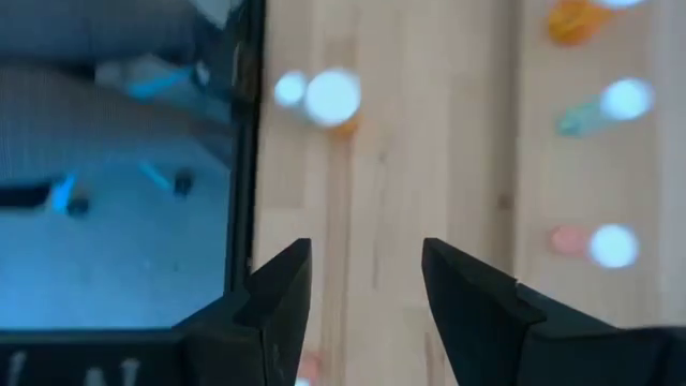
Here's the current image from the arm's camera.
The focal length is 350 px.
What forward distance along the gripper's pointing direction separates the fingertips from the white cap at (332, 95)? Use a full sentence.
Ignoring sideways offset, the white cap at (332, 95) is ahead of the fingertips along the gripper's pointing direction by 201 mm.
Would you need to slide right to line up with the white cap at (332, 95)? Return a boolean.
false
